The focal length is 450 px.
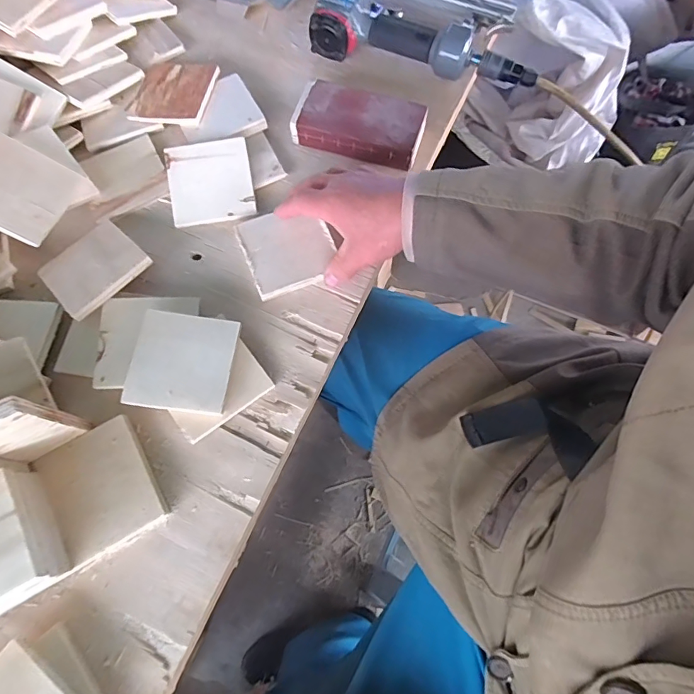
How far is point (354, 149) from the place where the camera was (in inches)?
20.34

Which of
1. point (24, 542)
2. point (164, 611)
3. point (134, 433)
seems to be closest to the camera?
point (24, 542)

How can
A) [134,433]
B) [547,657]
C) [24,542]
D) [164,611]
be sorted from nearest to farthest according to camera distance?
[547,657] → [24,542] → [164,611] → [134,433]

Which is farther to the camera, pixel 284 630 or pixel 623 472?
pixel 284 630

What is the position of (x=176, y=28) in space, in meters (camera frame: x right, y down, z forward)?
(-0.232, -0.433, 0.606)

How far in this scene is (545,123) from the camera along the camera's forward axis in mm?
946

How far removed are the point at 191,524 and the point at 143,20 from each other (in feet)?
2.093

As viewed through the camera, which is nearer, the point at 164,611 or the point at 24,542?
the point at 24,542

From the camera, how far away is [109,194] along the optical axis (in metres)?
0.514

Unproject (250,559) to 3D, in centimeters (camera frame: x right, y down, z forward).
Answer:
(-20.8, 46.0, 96.3)

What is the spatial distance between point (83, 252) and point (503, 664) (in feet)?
1.813

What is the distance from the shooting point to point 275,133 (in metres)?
0.548

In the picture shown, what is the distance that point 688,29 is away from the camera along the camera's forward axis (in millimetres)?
1345

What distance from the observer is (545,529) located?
336 mm

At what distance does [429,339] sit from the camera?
0.547 m

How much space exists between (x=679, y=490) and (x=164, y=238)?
0.503 meters

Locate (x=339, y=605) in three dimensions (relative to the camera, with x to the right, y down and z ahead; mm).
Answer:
(-17, 556, 958)

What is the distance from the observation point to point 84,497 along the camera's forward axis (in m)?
0.401

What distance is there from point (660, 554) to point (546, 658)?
0.082 metres

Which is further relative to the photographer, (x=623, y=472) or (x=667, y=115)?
(x=667, y=115)

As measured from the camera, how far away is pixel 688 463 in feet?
0.675

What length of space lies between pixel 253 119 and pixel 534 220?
1.171 ft

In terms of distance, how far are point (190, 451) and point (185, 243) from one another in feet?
0.759
